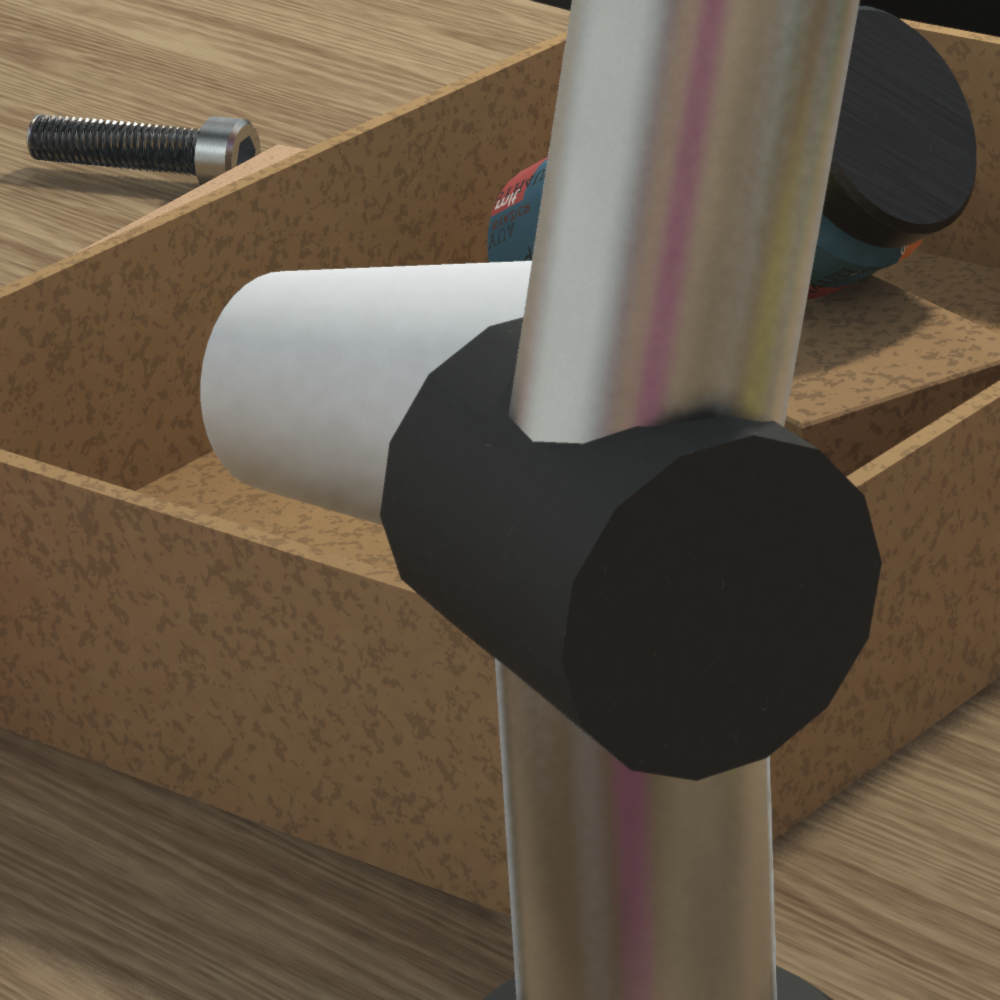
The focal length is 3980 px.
Which is farther away in this picture, pixel (331, 318) or pixel (935, 293)?
pixel (935, 293)
Distance of the bolt @ (145, 144) from the lens? (in metres)
1.320
Let me know the depth of pixel (418, 526). (in metres)
0.730
Could you estimate how far pixel (766, 698) is from the camera? (in metres)
0.711
From the camera's point of view, is pixel (685, 362) more than 0.3 metres away?
Yes.
From the camera's viewpoint, is pixel (589, 961) closer in than pixel (74, 187)?
Yes.
how far is it the bolt @ (145, 144) to pixel (331, 318)
(in metres)
0.399
